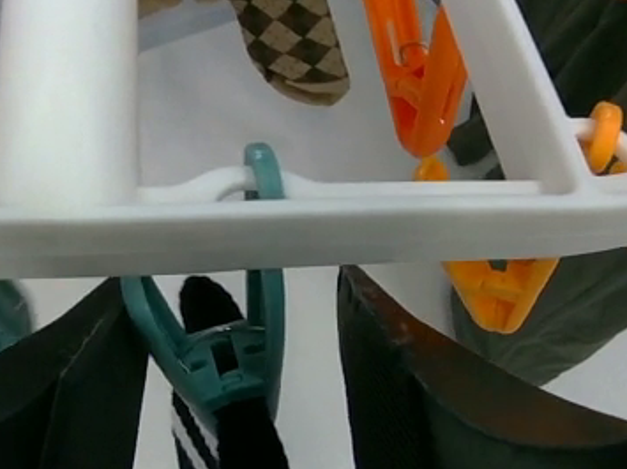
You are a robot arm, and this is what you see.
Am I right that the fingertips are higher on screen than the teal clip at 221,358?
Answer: Yes.
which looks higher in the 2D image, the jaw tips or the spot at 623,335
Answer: The jaw tips.
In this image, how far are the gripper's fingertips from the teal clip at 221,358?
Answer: Roughly 1.3 inches.
